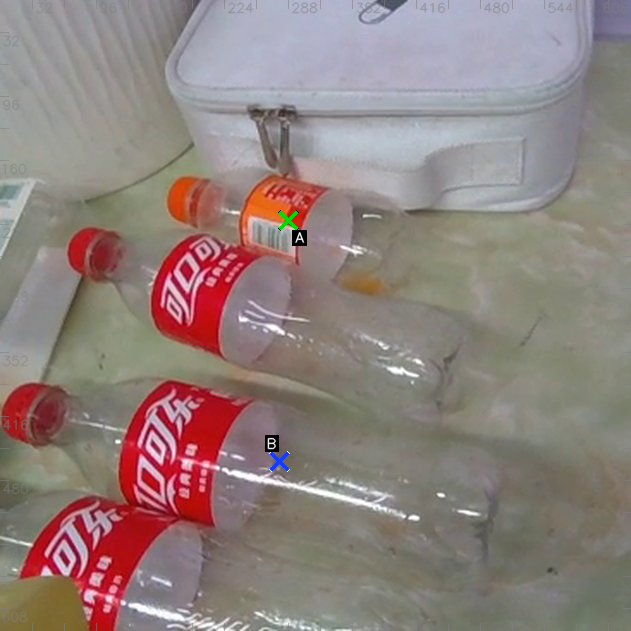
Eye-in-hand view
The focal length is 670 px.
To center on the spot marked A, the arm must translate left.
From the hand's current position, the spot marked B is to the left.
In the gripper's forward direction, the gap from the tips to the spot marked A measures 11.5 in.
